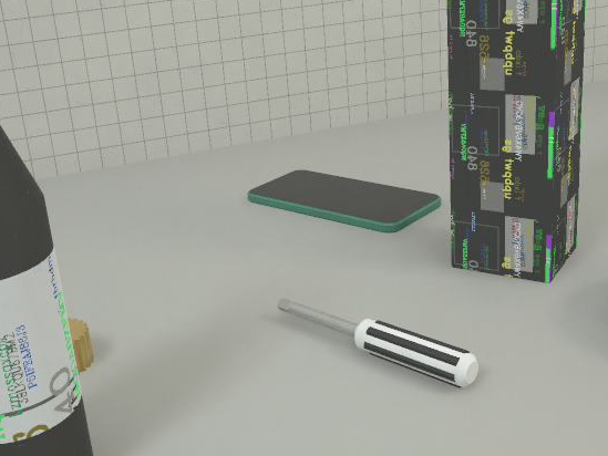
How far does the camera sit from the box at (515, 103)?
20.8 inches

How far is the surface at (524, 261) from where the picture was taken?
22.2 inches

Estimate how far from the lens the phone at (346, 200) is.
28.0 inches

